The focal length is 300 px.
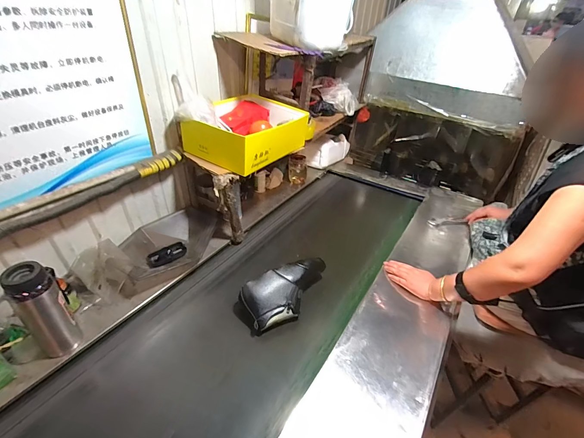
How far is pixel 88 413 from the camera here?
669 millimetres

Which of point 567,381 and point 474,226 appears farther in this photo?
point 474,226

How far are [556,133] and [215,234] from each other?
110.8 cm

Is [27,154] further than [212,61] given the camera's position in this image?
No

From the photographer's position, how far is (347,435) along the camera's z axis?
596 mm

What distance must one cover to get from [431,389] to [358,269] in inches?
16.83

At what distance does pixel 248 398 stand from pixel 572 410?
1.764 metres

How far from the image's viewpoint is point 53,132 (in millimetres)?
771

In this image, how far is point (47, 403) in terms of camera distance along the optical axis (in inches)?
26.58

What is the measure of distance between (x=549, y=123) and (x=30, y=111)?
4.341ft

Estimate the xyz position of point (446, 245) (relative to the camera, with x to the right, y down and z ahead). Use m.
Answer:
(0.581, 0.099, 1.133)

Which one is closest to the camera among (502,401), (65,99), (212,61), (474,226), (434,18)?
(65,99)

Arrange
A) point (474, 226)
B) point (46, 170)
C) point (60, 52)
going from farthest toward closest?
point (474, 226)
point (46, 170)
point (60, 52)

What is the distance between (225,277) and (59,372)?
0.478 metres

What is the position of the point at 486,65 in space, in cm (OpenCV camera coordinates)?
(81.0, -63.9, 126.1)

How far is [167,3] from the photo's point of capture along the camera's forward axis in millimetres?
808

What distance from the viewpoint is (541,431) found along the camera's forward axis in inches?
53.63

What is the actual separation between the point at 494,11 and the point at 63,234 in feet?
5.779

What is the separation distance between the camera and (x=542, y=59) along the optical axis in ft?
2.477

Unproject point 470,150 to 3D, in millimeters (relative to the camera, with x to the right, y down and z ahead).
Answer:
(876, -336, 1479)

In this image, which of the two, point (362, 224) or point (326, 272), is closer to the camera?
point (326, 272)

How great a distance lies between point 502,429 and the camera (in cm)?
136.8

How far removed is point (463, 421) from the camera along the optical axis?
139.0 cm
